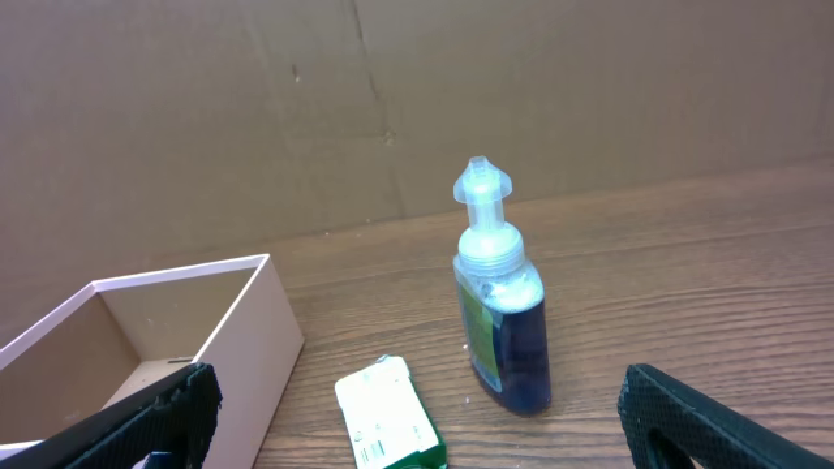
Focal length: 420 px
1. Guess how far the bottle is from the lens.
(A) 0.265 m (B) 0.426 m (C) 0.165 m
A
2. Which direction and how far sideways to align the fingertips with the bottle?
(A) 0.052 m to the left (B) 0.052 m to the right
B
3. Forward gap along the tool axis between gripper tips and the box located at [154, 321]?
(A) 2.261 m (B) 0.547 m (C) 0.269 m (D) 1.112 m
C
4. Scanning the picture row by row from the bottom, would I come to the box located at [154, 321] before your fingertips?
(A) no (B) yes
A
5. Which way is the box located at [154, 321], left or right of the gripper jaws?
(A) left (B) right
A
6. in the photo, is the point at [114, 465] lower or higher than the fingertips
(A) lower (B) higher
A
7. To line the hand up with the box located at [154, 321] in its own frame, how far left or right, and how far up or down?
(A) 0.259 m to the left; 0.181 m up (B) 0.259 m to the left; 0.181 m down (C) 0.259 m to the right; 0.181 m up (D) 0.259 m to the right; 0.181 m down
B
